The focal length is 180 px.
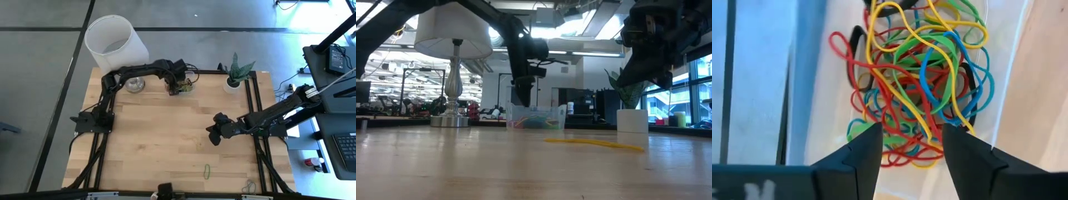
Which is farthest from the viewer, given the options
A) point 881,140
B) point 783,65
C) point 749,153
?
point 749,153

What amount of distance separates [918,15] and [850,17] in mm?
68

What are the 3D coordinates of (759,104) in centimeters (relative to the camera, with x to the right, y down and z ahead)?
(-16.0, 0.3, 21.5)

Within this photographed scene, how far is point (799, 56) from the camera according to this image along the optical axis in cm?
19.1

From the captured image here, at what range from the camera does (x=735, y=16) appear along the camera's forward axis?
208 mm

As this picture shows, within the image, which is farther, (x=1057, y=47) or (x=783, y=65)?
(x=783, y=65)

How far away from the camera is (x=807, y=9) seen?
0.183 metres

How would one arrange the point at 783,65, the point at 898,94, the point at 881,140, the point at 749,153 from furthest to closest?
the point at 749,153, the point at 783,65, the point at 898,94, the point at 881,140

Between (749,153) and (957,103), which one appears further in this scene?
(749,153)

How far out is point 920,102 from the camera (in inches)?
6.25

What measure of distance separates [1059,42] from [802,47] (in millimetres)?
238

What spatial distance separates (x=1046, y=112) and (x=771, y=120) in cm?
28.4

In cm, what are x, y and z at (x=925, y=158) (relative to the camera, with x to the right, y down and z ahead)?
(3.3, 5.5, 17.5)

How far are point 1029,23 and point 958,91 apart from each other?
0.268ft

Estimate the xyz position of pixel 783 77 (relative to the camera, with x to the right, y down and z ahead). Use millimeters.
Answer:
(-123, -27, 203)

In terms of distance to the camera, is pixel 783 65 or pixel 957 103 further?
pixel 783 65

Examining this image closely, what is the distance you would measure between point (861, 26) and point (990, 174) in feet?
0.554

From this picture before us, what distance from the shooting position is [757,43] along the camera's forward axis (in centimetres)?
20.6

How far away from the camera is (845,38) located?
18.5 cm

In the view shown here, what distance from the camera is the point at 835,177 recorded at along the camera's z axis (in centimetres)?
4.5

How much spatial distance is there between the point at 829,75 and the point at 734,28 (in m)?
0.132

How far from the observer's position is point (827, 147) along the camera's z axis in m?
0.204

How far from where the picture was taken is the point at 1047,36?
0.493ft
